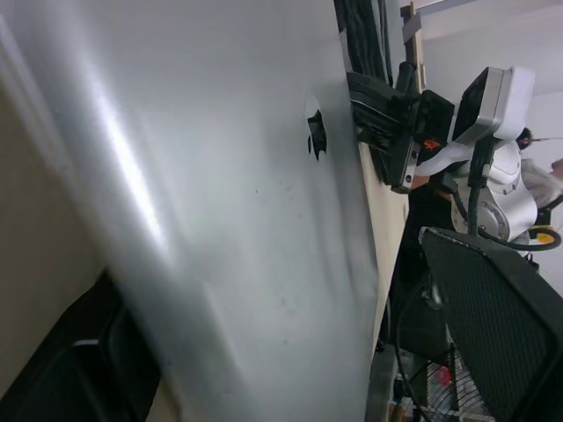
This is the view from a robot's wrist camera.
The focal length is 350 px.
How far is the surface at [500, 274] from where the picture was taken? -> 6.6 cm
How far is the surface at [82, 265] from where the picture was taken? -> 7.2 cm
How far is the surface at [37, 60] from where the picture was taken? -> 6.4 cm
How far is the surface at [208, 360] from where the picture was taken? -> 6.9 cm
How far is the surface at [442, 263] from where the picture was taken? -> 9.1 cm
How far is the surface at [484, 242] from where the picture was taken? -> 7.9 cm
